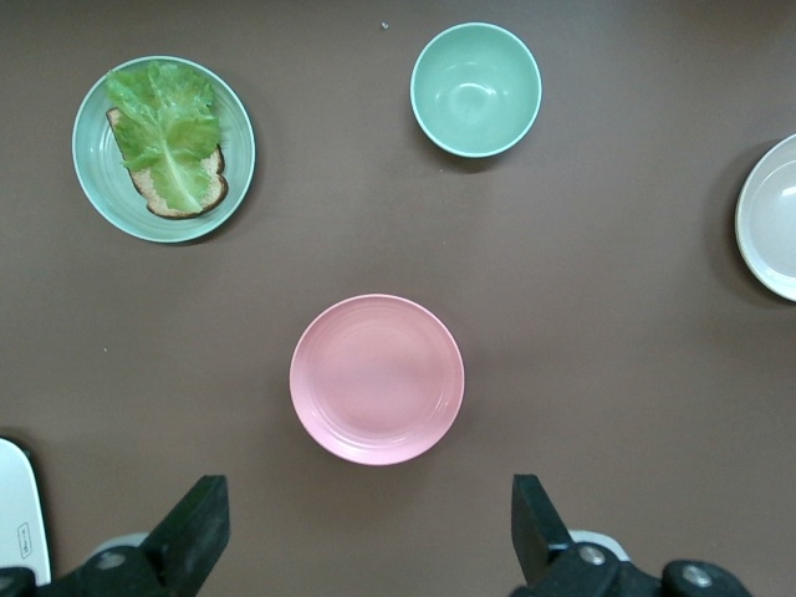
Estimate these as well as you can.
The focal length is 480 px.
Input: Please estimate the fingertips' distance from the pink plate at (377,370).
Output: 0.403 meters
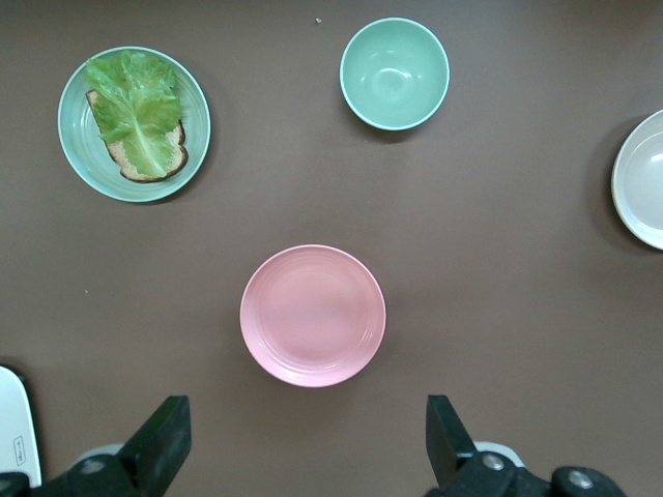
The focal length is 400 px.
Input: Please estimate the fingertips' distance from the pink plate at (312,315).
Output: 0.403 meters
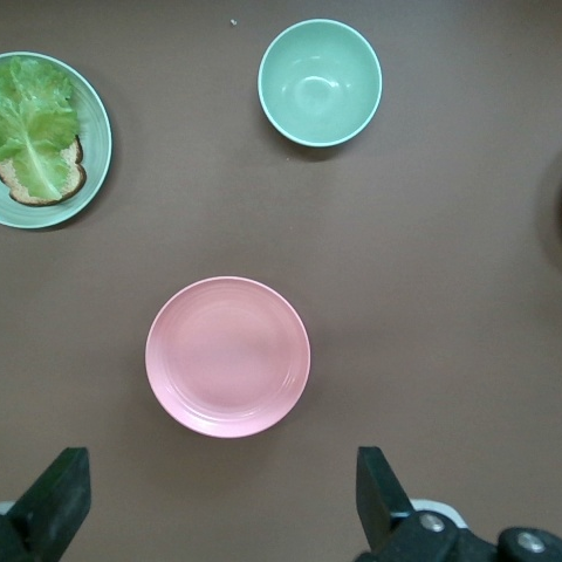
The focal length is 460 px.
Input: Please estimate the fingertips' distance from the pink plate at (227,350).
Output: 0.402 meters
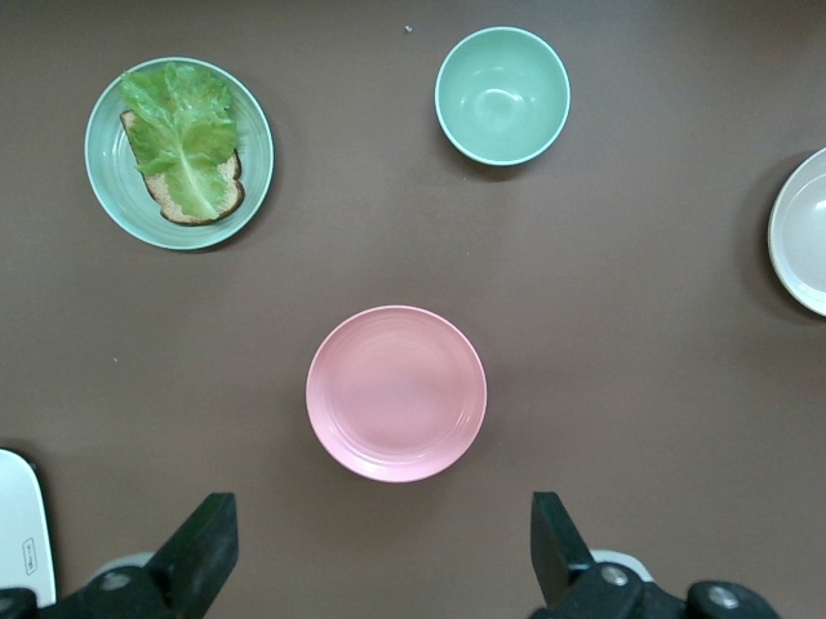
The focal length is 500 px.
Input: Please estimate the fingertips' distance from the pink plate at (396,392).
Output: 0.406 meters
